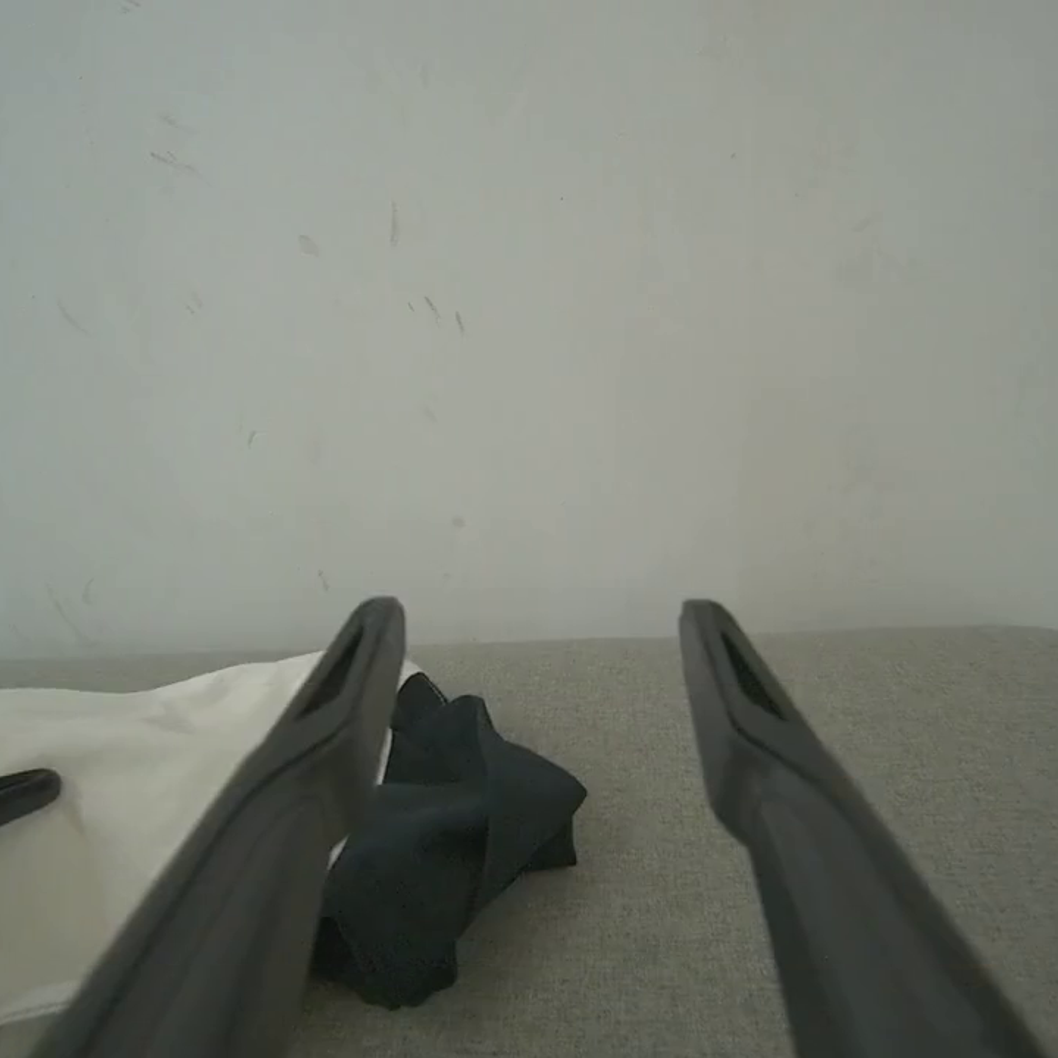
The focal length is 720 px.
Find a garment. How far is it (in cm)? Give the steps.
Position in the image: (473, 805)
Edge pixels: (398, 1006), (502, 737)
Size in the image = √((502 - 398)² + (1006 - 737)²) = 288 px
Physical size ≈ 10.6 cm
Distance = focal length × physical size / size in the image = 720 × 10.6 / 288 = 26.5 cm
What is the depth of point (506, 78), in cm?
43.6
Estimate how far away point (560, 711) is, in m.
0.38
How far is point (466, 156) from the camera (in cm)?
45.8
